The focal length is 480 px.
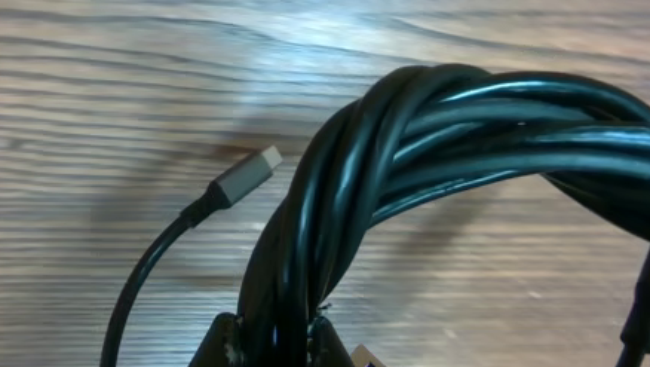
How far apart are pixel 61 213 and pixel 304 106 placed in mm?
103

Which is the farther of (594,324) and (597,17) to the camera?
(594,324)

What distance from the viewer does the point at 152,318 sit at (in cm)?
19.0

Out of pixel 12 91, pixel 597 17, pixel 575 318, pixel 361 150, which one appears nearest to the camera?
pixel 361 150

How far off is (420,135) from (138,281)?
139mm

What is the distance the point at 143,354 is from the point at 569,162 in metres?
0.172

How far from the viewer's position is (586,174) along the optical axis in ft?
0.292

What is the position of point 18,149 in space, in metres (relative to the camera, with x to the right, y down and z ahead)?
(-0.114, -0.013, 0.169)

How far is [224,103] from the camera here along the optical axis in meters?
0.183

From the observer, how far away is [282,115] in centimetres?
18.9

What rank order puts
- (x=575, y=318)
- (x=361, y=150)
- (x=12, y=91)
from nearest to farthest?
(x=361, y=150) → (x=12, y=91) → (x=575, y=318)

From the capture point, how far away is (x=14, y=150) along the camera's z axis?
0.169m

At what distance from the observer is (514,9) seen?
8.03 inches

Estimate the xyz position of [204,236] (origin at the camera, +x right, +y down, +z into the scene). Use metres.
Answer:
(-0.048, 0.021, 0.189)

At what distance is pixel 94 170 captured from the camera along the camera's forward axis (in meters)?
0.176

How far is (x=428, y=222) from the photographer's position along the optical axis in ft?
0.686

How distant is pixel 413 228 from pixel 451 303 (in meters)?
0.040

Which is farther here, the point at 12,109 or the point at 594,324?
the point at 594,324

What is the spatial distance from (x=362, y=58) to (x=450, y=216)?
0.250ft

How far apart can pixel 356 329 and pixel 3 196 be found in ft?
0.495

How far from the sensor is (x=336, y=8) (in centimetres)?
18.8

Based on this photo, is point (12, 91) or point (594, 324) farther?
point (594, 324)

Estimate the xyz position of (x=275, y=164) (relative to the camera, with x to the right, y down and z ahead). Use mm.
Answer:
(-19, -8, 186)
